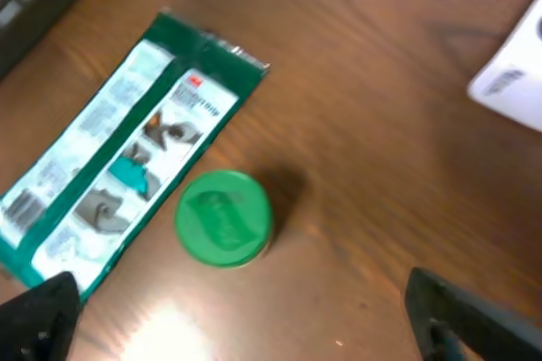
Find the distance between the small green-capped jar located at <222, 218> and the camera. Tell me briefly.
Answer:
From the lens, the small green-capped jar located at <222, 218> is about 8.6 inches away.
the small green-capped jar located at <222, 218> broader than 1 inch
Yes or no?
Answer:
yes
